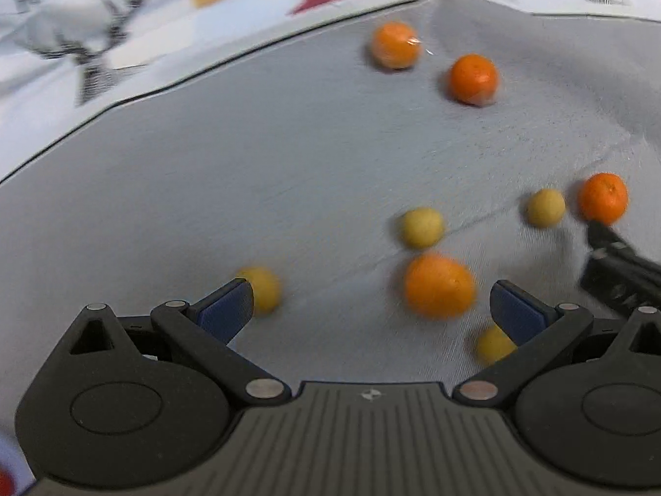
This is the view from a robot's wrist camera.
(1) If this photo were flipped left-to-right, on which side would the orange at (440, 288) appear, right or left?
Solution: left
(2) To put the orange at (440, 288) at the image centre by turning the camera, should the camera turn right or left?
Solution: right
